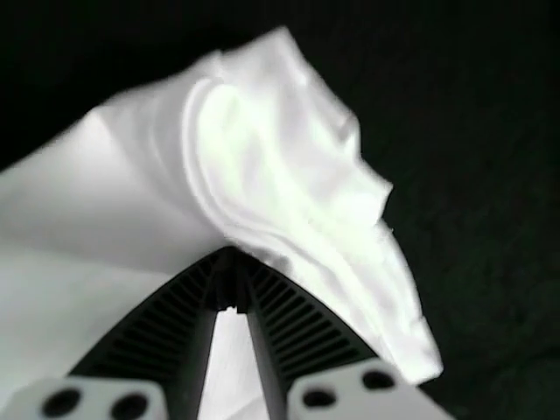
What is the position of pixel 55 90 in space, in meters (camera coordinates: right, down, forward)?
(-0.071, -0.038, 0.132)

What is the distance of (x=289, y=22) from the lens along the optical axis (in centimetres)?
12.7

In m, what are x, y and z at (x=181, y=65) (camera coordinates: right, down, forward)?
(-0.029, -0.046, 0.130)

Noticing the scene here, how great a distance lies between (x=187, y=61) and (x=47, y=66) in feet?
0.15

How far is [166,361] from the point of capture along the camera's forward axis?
0.09 meters

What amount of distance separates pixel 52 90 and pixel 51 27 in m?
0.02

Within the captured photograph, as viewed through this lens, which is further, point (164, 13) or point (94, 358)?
point (164, 13)

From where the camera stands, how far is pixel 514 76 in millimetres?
123

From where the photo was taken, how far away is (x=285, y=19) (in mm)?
127

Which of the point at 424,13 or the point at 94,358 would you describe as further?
the point at 424,13

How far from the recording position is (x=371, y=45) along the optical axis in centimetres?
12.6

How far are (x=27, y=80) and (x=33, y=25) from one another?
1.8cm

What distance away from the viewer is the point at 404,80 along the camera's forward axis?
126mm

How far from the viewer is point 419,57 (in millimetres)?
125

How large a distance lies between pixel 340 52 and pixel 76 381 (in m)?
0.11

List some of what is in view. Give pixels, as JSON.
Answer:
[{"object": "white shirt", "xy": [262, 166]}]

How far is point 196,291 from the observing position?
11.6 cm
